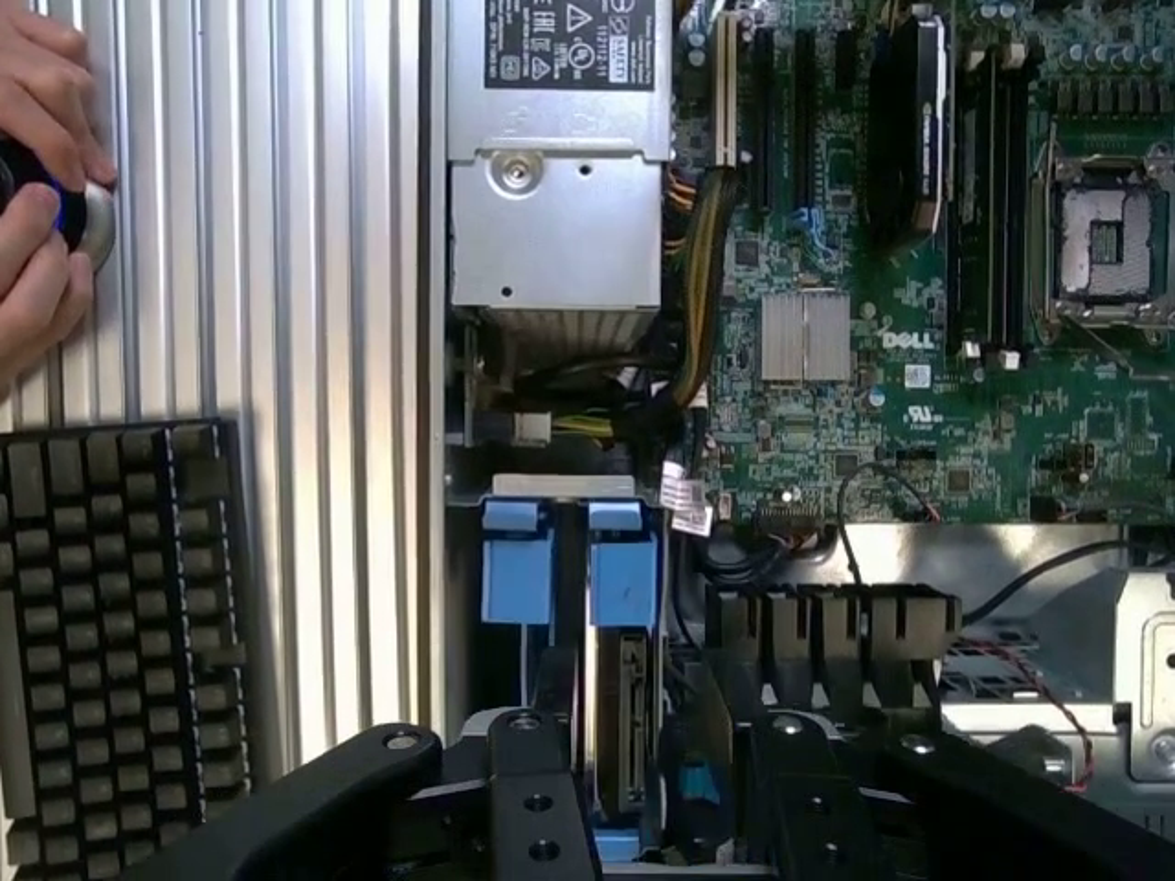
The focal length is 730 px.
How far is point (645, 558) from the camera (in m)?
0.227
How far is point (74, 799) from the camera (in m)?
0.358
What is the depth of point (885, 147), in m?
0.326
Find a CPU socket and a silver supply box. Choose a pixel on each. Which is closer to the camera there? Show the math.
CPU socket: at (1107, 224), depth ≈ 36.3 cm
Silver supply box: at (560, 90), depth ≈ 21.3 cm
Depths: 21.3 < 36.3
Closer to the camera: silver supply box
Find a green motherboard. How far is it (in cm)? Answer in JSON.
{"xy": [841, 371], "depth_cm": 35.6}
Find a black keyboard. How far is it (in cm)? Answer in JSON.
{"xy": [123, 573], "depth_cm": 35.0}
